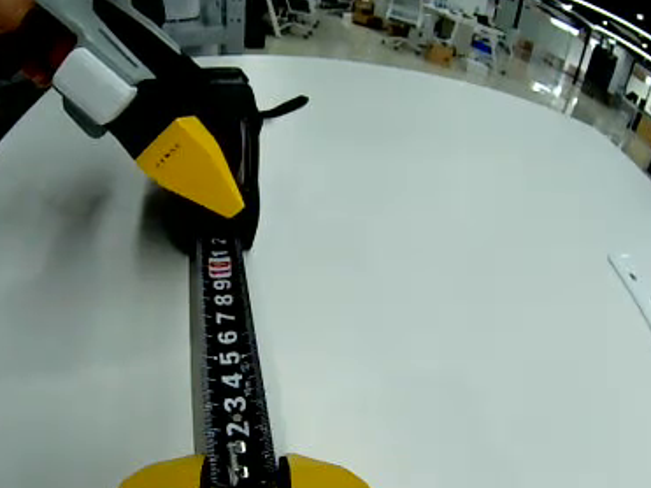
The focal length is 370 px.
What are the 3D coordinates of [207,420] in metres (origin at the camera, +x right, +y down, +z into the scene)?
(-0.038, 0.060, 0.111)

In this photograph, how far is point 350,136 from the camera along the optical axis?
1.082 ft

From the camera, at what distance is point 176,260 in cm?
18.8

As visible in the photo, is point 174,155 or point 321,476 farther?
point 174,155

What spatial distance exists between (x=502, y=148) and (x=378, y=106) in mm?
156

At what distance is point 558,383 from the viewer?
17.4 centimetres

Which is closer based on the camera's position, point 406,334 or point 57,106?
point 406,334

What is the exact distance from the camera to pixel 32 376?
0.120 metres

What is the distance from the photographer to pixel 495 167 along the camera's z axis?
350 millimetres

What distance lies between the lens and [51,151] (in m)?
0.257

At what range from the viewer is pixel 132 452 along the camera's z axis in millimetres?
112

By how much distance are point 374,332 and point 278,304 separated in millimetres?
50

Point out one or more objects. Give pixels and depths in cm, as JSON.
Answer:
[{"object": "blade", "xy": [228, 355], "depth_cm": 13.2}]

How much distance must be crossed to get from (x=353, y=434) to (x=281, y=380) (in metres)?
0.039

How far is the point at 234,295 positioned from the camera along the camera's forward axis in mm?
155

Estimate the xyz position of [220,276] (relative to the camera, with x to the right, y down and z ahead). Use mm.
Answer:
(-47, 15, 162)

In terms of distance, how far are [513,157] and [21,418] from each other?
0.481 metres

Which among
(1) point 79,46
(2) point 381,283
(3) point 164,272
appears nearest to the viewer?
(1) point 79,46
